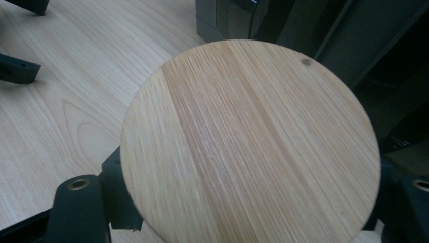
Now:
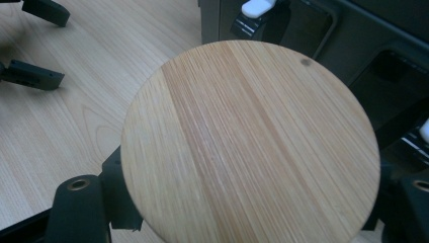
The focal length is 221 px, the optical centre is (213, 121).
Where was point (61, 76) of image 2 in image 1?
[36, 67]
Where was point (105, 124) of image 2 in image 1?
[88, 120]
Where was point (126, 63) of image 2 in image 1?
[113, 52]
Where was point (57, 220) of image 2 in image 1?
on the gripper
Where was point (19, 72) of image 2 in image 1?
out of view
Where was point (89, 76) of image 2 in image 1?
[71, 68]
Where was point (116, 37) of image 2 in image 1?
[102, 26]
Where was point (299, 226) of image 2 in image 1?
moved
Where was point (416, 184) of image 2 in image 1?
on the gripper
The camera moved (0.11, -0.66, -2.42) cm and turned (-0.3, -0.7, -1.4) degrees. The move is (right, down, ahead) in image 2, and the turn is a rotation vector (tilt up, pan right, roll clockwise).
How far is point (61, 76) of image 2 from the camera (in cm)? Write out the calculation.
Same point in image 1: (36, 67)
Lens distortion: small
Corrected for the turn = (36, 67) rotated by (0.3, 0.7, 1.4) degrees = (42, 62)
Disparity in x = 42 − 61 = -19 px
Pixels from centre = 42 − 213 = -171 px
Depth = (focal length × move right − pixels from centre × move ahead) / disparity = (221 × 0.11 − (-171) × (-2.42)) / (-19) = (24.31 − 413.82) / (-19) = -389.51 / (-19) = 20.5 cm
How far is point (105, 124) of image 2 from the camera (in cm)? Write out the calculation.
Same point in image 1: (88, 120)
Lens distortion: small
Corrected for the turn = (88, 120) rotated by (0.3, 0.7, 1.4) degrees = (92, 116)
Disparity in x = 92 − 105 = -13 px
Pixels from centre = 92 − 213 = -121 px
Depth = (focal length × move right − pixels from centre × move ahead) / disparity = (221 × 0.11 − (-121) × (-2.42)) / (-13) = (24.31 − 292.82) / (-13) = -268.51 / (-13) = 20.7 cm
